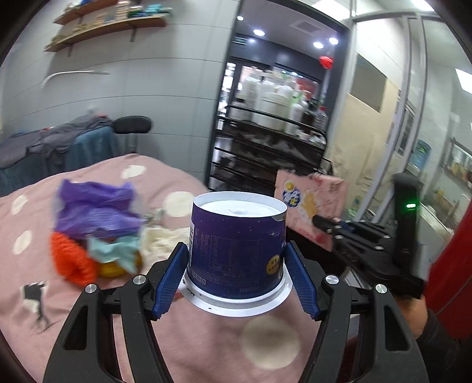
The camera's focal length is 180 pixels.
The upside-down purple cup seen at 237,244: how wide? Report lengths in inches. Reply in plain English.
The estimated width of the upside-down purple cup seen at 237,244 is 2.5 inches.
